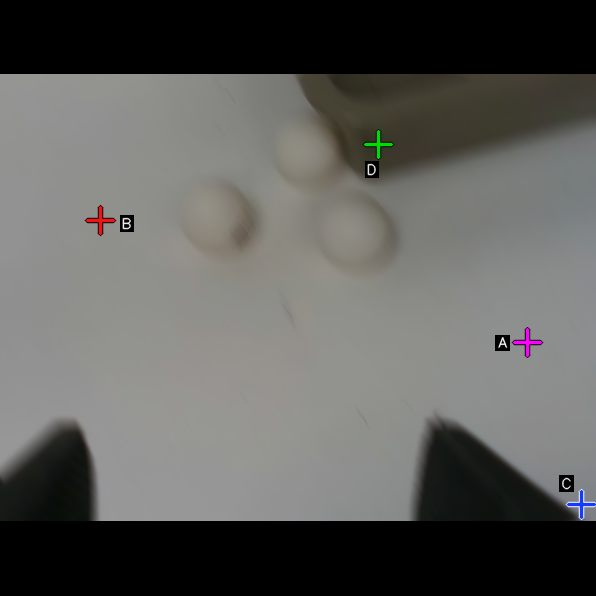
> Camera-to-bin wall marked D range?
I'd estimate 39.4 cm.
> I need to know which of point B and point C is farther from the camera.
Point B is more distant.
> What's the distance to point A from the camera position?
I'd estimate 39.2 cm.
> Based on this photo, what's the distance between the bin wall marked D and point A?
About 12.9 cm, straight-line.
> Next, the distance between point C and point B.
Somewhere around 29.9 cm.
